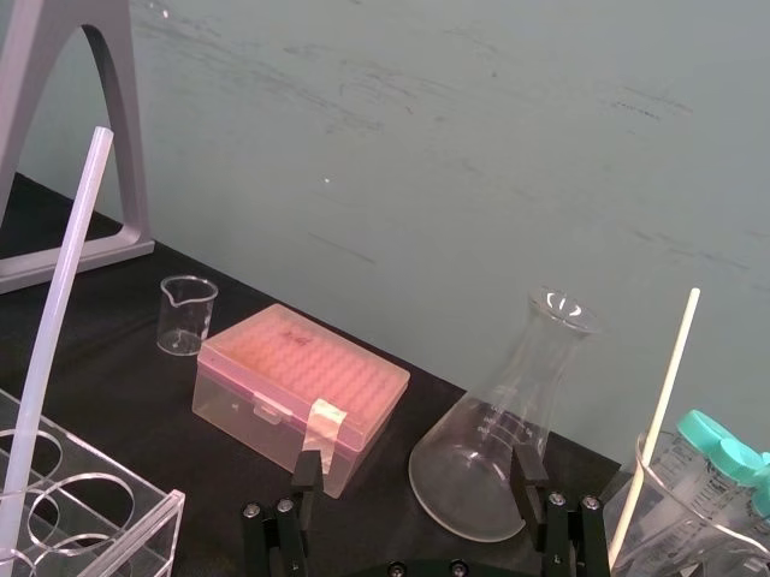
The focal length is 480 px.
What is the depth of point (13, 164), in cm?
31.3
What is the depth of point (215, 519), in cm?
25.0
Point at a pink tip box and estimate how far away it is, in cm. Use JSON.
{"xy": [277, 367], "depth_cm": 29.5}
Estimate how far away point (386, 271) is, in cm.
70.6
